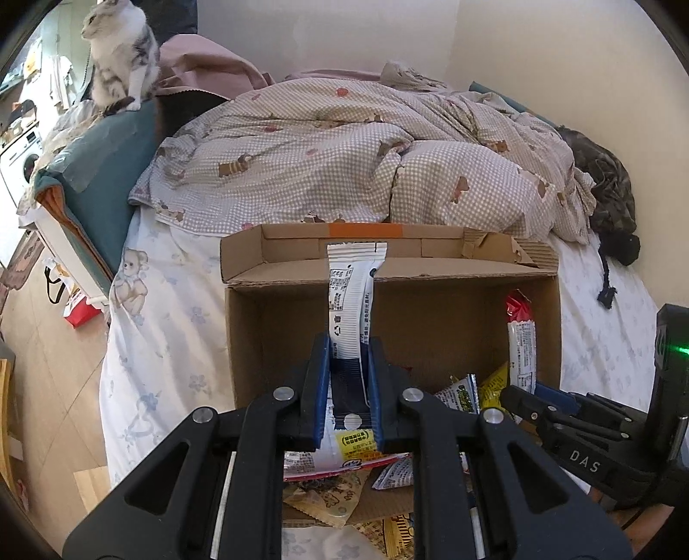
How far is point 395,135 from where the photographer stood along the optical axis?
16.99 inches

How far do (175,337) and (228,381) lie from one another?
0.095 m

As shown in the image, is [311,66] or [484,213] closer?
[484,213]

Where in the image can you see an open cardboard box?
(258, 328)

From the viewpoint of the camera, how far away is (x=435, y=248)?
35.4cm

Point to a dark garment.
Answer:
(606, 189)

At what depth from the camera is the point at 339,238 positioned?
330 millimetres

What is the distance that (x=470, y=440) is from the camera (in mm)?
61

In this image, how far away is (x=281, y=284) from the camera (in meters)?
0.155

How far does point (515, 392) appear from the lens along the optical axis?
0.490 ft

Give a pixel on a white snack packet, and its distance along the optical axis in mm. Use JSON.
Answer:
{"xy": [351, 297], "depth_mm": 122}

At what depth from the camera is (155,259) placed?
1.144 ft

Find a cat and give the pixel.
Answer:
(120, 51)

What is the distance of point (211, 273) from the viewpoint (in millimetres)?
350

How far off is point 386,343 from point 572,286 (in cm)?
46.5

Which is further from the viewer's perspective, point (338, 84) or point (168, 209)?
point (338, 84)

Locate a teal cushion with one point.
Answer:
(108, 159)

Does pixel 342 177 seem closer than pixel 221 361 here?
No

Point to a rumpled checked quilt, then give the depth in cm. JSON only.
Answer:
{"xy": [345, 155], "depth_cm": 40.9}

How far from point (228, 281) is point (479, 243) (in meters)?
0.311

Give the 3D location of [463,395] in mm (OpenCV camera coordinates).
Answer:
(105, 107, 204)

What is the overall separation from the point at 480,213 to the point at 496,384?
10.16 inches

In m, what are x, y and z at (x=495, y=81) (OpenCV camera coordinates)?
(0.825, -1.075, 0.992)
